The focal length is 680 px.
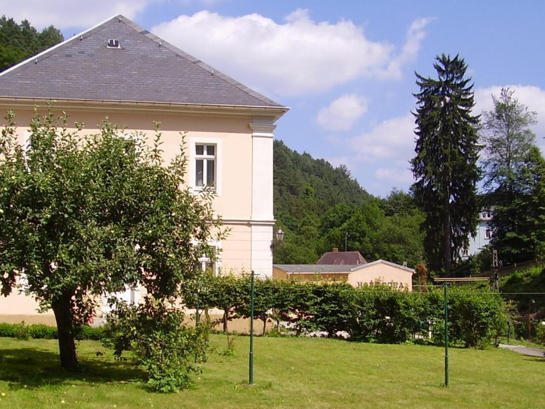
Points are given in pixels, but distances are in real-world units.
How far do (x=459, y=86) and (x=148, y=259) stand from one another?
4628cm

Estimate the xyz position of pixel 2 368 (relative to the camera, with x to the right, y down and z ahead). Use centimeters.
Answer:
(-542, 329, 1353)

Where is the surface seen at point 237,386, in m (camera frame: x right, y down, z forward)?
(-0.70, 3.62, 13.52)

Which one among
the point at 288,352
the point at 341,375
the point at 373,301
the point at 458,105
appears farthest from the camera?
the point at 458,105

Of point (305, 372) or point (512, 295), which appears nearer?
point (305, 372)

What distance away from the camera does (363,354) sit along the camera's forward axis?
2042cm

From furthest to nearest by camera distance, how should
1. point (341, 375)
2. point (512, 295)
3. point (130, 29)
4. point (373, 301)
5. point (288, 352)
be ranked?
point (512, 295) > point (130, 29) > point (373, 301) > point (288, 352) > point (341, 375)

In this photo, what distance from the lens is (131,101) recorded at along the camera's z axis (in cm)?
2545

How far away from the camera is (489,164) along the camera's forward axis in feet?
220

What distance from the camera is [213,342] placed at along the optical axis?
66.6ft

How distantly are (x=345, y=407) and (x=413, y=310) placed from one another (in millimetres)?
12836

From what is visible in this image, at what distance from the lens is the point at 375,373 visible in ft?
54.5

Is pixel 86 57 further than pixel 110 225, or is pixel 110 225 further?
pixel 86 57

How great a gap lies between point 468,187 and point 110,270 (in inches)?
1784

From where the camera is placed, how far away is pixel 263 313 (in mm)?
24001

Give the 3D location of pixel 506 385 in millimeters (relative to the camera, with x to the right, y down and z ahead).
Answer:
(5452, 4220, 15956)

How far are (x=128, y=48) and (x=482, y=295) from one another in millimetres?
17066

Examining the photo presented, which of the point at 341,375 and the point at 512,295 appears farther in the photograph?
the point at 512,295

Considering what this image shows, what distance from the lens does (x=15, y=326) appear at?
65.9 feet

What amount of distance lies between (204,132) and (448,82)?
33.2 meters

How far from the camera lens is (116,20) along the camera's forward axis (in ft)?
96.2

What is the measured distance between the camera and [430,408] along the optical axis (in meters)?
12.4

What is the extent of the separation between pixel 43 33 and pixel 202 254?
60377mm
